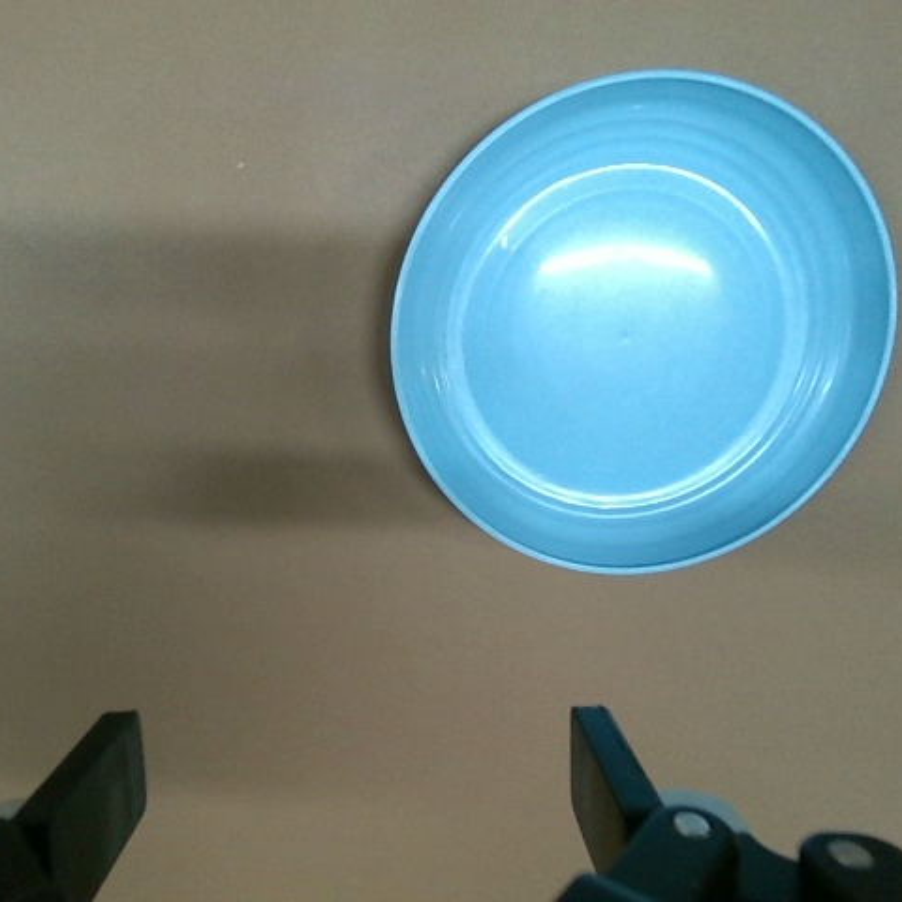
> Width across the blue plate, please. Roughly is fine.
approx. 19 centimetres
> How far does the blue plate lie from the point of view of this shot? Roughly is fine.
approx. 30 centimetres
